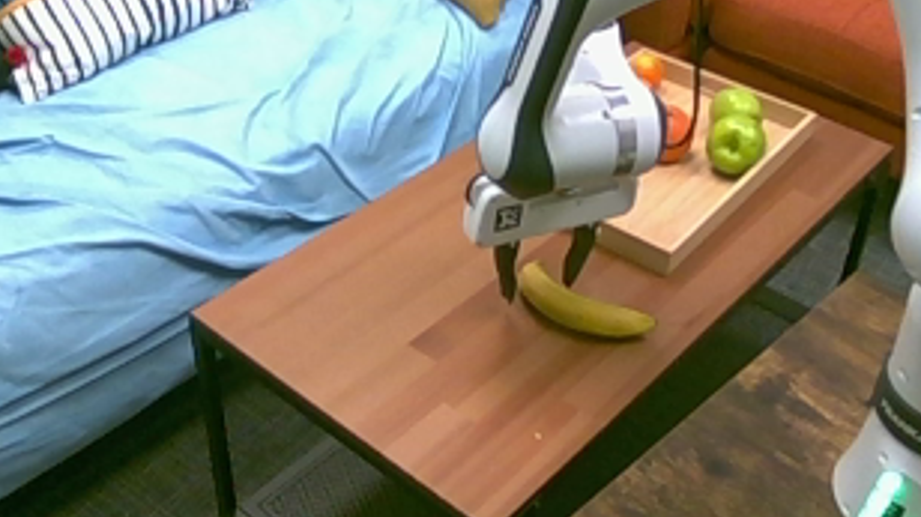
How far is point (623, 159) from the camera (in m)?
1.098
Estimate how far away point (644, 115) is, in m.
1.105
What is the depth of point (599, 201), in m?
1.294
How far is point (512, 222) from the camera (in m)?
1.257
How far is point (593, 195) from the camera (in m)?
1.286
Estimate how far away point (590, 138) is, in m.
1.074
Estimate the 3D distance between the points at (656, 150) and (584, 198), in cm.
17.8
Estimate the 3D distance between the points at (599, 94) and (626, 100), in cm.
2.6
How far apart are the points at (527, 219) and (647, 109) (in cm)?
21.4
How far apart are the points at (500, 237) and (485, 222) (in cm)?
3.2
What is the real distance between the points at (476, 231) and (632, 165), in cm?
20.4
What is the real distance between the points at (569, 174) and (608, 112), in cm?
7.4
